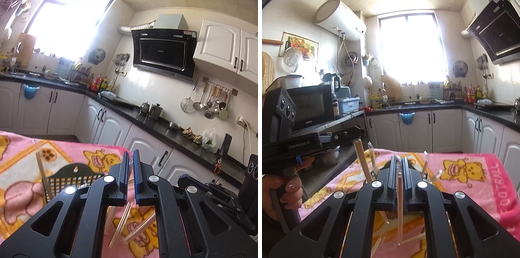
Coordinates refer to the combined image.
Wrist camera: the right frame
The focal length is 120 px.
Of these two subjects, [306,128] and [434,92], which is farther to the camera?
[434,92]

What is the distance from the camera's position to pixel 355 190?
42.8 centimetres

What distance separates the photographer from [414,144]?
1.584 meters

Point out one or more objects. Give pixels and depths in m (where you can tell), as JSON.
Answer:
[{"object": "clear sleeve", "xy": [399, 208]}, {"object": "microwave", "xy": [310, 107], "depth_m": 0.637}]

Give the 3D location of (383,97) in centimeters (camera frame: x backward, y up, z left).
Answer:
(-177.8, 46.2, 11.7)

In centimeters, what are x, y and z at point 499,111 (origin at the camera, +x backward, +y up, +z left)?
(-75.8, 16.6, -97.0)

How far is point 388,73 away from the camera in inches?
79.05

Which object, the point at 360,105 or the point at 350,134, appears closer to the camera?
the point at 350,134

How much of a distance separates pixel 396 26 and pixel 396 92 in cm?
142.1

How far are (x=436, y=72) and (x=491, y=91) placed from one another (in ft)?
3.200

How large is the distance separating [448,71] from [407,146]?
1.396 metres

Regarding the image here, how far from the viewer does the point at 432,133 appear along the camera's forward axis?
1.494 m

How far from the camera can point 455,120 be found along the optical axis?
4.525ft

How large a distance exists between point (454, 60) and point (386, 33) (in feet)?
4.516

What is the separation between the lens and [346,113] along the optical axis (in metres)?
1.182

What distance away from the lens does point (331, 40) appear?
4.125ft

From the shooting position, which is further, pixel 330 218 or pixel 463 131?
pixel 463 131

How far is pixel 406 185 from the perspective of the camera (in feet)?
0.265
